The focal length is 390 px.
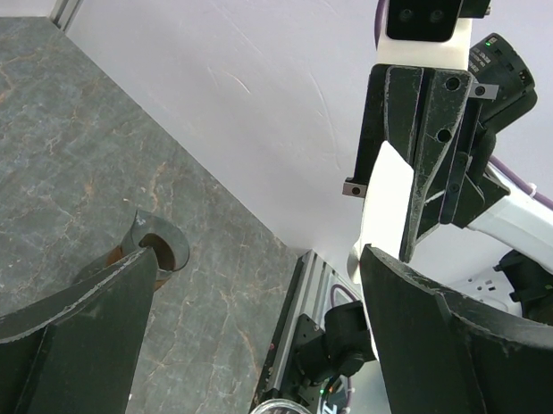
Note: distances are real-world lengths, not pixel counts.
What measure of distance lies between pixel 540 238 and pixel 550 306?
0.10 meters

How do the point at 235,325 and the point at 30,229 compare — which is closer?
the point at 30,229

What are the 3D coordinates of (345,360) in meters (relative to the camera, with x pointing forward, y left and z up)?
(0.551, -0.097, -0.219)

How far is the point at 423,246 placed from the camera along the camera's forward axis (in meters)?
0.83

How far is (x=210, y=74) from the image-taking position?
765mm

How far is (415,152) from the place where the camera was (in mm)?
236

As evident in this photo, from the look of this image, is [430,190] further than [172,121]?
No

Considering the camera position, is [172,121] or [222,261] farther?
[172,121]

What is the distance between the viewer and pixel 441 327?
0.08 metres

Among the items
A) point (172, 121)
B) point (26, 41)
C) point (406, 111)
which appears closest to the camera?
point (406, 111)

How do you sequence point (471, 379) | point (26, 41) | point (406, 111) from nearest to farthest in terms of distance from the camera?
point (471, 379), point (406, 111), point (26, 41)

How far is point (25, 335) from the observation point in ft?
0.22

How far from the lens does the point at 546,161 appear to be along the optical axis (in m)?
0.71

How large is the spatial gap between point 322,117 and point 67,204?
47.8 centimetres

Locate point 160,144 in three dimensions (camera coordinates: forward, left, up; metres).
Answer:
(0.741, 0.227, 0.121)

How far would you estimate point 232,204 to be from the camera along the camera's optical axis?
79.0 cm

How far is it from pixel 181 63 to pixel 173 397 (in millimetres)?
609

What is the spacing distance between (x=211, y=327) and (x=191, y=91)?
0.48m

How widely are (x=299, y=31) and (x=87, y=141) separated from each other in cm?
41.6

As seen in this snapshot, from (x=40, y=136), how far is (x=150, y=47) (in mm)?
326

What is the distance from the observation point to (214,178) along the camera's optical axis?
80.2 centimetres

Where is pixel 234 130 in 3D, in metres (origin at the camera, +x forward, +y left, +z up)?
(0.807, 0.089, 0.160)

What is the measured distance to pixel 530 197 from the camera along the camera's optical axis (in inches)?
15.90
